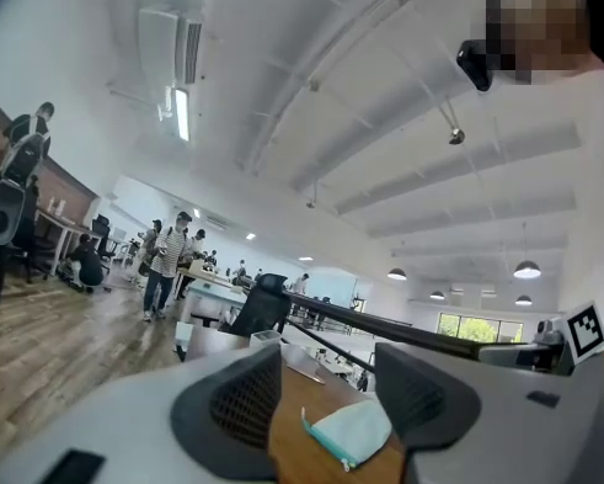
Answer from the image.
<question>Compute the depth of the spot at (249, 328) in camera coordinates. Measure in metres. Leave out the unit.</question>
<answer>1.37</answer>
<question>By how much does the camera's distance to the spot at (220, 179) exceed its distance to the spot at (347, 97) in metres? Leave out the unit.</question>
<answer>1.96</answer>
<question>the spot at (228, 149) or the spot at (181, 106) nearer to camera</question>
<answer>spot at (181, 106)</answer>
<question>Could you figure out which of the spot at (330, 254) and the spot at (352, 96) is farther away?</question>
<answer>spot at (330, 254)</answer>
